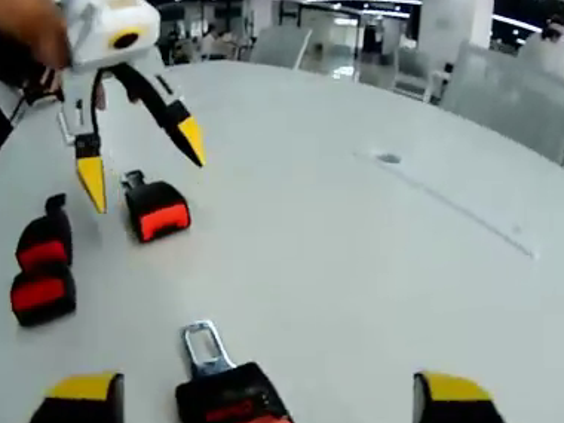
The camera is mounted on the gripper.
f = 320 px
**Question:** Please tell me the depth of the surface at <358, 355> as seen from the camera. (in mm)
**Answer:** About 177 millimetres

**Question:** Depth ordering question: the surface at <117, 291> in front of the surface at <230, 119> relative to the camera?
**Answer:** Yes

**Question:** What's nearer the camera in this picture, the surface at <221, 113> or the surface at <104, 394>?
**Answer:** The surface at <104, 394>

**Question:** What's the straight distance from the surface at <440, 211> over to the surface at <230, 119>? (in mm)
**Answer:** About 416 millimetres

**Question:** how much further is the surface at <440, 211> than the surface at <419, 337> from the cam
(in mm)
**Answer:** About 149 millimetres

